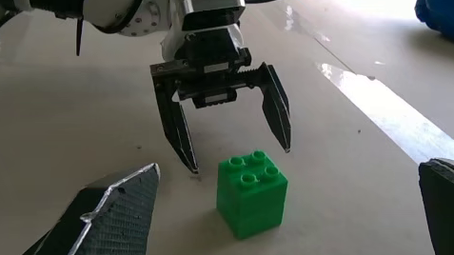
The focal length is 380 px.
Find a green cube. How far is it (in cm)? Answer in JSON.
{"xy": [251, 185], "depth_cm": 21.4}
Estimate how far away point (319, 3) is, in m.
0.692
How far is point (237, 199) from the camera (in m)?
0.217
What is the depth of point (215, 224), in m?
0.244
